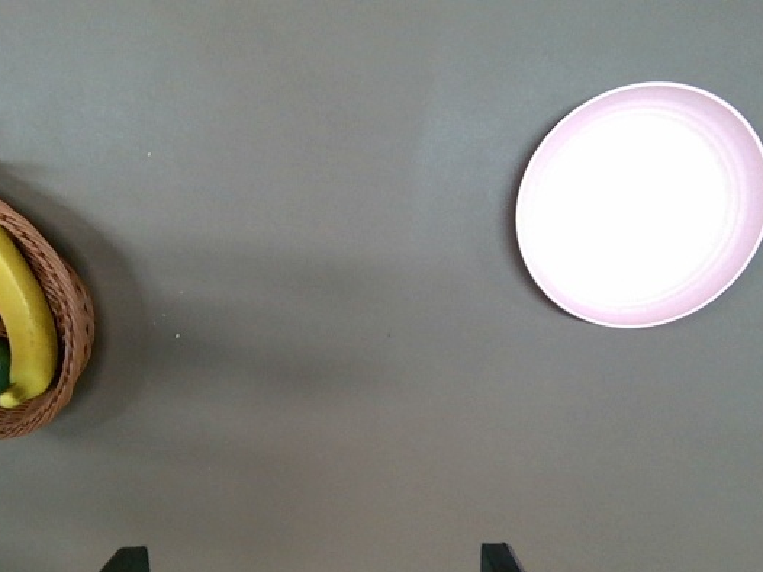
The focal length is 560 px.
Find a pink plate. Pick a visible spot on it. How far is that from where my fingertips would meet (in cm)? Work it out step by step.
Where the fingertips would meet: at (315, 555), depth ≈ 16.4 cm
Pink plate: at (644, 199), depth ≈ 47.6 cm
Ahead = object depth - fingertip depth = 47.6 - 16.4 = 31.2 cm
Right of the fingertips ≈ 26.0 cm
Down from the fingertips ≈ -18.9 cm
Straight-line distance = √(ahead² + right² + down²) = √(31.2² + 26.0² + (-18.9)²) = 44.8 cm
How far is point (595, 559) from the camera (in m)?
0.568
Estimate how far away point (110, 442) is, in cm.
62.5
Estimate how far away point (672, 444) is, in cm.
52.8
